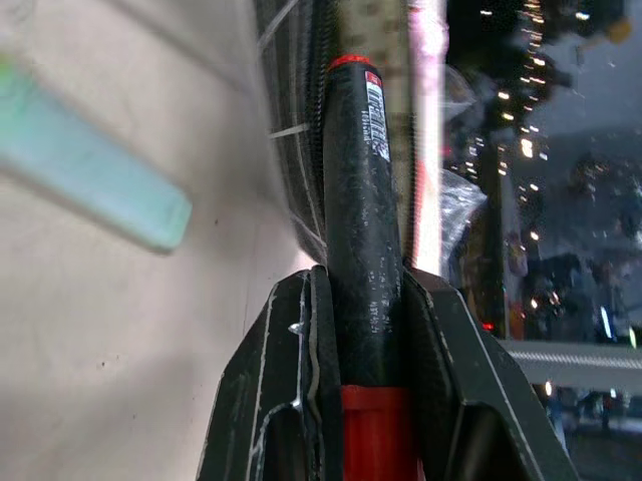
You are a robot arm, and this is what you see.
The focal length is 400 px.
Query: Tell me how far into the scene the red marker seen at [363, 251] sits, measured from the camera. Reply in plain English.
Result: About 85 mm.
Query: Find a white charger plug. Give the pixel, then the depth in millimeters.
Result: I don't see a white charger plug.
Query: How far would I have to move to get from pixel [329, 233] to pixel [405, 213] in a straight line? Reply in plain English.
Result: Just about 34 mm.
